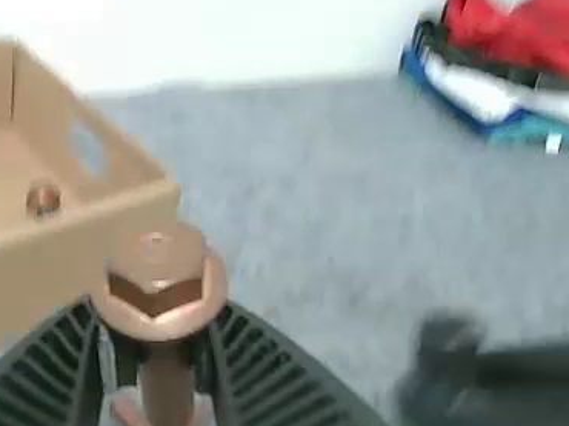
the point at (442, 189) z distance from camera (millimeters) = 577
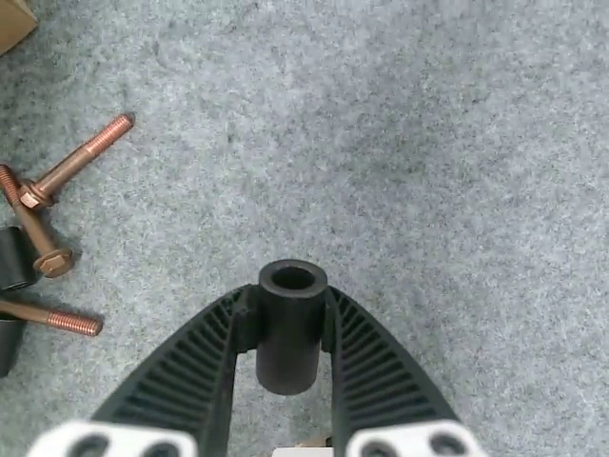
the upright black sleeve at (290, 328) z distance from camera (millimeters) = 118
